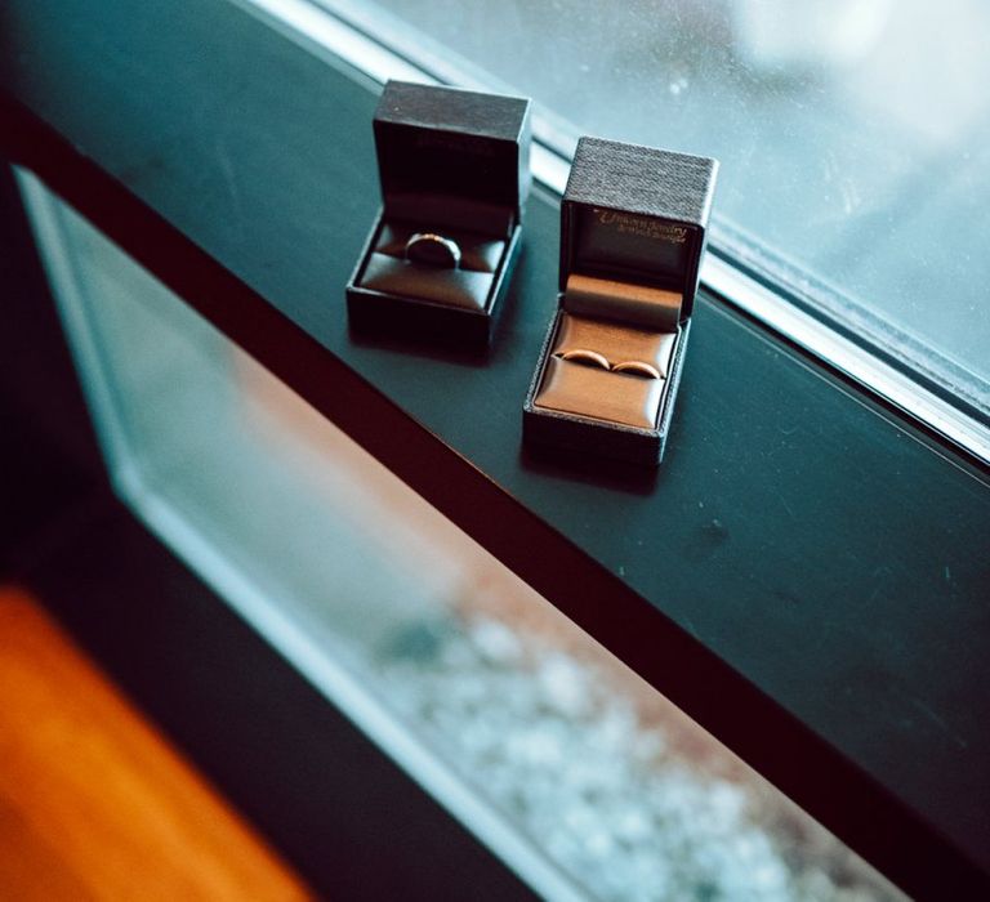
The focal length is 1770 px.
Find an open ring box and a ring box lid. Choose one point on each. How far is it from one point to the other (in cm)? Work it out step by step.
Open ring box: at (621, 300), depth: about 58.8 cm
Ring box lid: at (634, 231), depth: about 56.5 cm
Offset in the image plane: about 2.0 cm
Depth offset = 58.8 - 56.5 = 2.3 cm
Total distance = sqrt(offset in the image plane^2 + depth offset^2) = sqrt(2.0^2 + 2.3^2) = 3.0 cm
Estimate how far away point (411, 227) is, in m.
0.623
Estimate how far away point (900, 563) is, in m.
0.572
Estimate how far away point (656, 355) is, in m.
0.586
